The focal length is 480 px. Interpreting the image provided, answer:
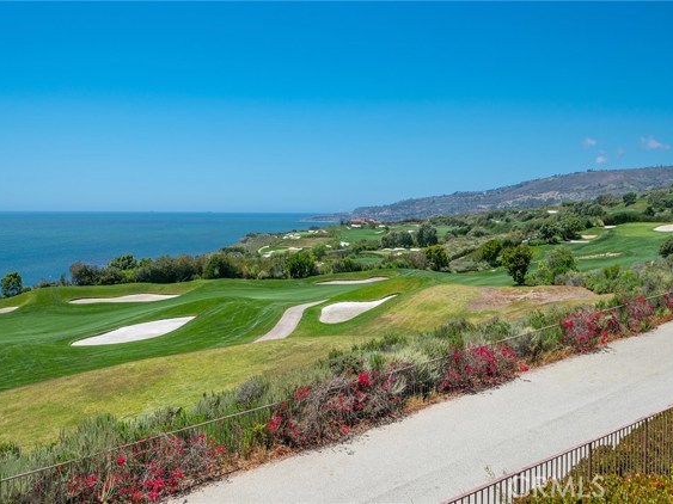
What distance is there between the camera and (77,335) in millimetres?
26009

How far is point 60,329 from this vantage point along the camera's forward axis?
29.3 m

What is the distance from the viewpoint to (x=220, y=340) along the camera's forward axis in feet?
75.5

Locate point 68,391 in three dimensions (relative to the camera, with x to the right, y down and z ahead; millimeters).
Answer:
(-8460, 4404, 15271)

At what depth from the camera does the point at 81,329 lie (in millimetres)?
28421

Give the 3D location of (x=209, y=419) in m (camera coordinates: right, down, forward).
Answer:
(-2.15, 2.86, 8.20)

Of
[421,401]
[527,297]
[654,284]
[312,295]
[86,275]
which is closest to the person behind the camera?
[421,401]

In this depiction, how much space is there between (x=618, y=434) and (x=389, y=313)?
17048 millimetres

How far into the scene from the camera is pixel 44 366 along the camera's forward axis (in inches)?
767

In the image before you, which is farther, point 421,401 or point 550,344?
point 550,344

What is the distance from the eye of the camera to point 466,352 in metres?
10.9

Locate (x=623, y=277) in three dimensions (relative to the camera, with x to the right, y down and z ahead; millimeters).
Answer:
(13283, 1195, 22214)

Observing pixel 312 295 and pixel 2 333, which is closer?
pixel 2 333

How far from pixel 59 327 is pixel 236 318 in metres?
12.1

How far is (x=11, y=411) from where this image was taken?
14.3m

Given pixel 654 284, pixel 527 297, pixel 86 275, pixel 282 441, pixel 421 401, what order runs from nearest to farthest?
pixel 282 441 < pixel 421 401 < pixel 654 284 < pixel 527 297 < pixel 86 275

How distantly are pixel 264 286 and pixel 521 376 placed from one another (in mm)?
32485

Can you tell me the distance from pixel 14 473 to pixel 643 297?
57.3ft

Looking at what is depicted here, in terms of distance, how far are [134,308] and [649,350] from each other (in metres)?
32.4

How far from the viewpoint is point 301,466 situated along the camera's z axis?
7698 mm

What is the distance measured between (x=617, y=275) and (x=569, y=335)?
43.6ft

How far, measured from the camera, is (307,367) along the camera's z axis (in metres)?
10.4
